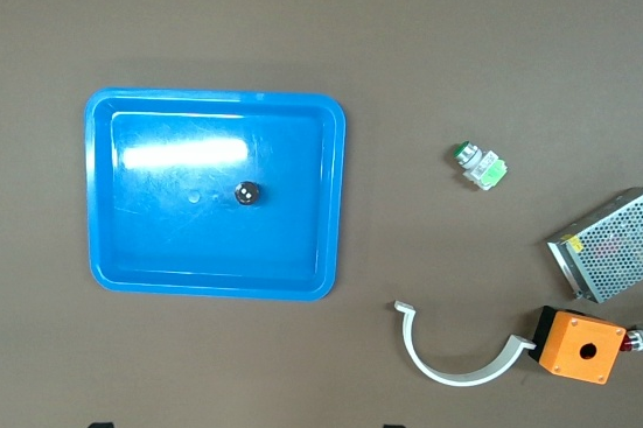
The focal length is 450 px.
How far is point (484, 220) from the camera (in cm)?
60.5
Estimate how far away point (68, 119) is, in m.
0.604
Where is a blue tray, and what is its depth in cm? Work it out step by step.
Pixel: (170, 153)
Endpoints: (88, 187), (339, 199)
Size in pixels = √((339 - 88)² + (199 - 187)²) = 251 px
True size ≈ 33.0 cm
Depth = focal length × true size / size in pixels = 450 × 33.0 / 251 = 59.2 cm
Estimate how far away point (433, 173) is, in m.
0.595
